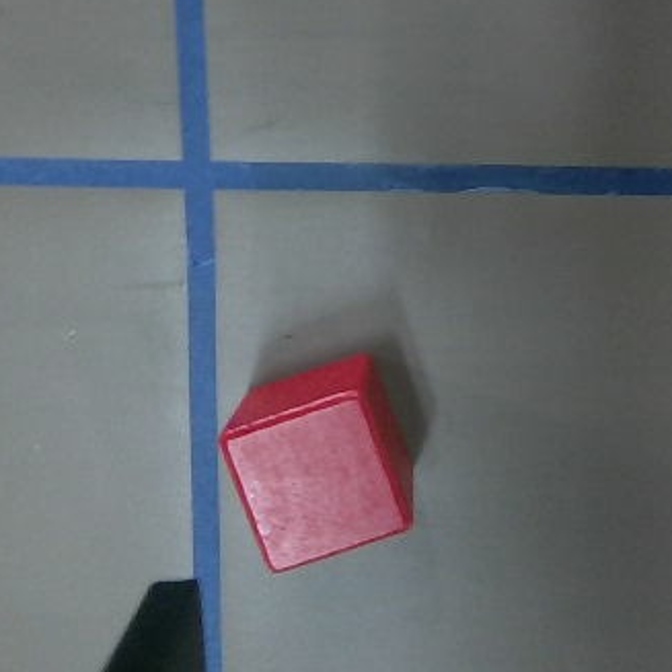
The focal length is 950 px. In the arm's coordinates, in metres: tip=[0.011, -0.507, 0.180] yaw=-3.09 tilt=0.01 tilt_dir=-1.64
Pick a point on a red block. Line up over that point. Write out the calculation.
Red block: pixel (317, 461)
Spot straight below the gripper: (450, 362)
Offset right in the image: about -0.043 m
Offset up in the image: about -0.020 m
Image right, in the arm's axes = (cos(yaw), sin(yaw)) = (cos(-3.09), sin(-3.09)) = (-0.999, -0.052)
Image up, in the arm's axes = (-sin(yaw), cos(yaw)) = (0.052, -0.999)
Move = offset right * image right + offset up * image up = -0.043 * (-0.999, -0.052) + (-0.020) * (0.052, -0.999) = (0.042, 0.022) m
Target = tip + move = (0.011, -0.507) + (0.042, 0.022) = (0.053, -0.485) m
Distance to move = sqrt(0.042^2 + 0.022^2) = 0.047 m
Lined up before moving (within 0.02 m)? 0.047 >= 0.02, so no
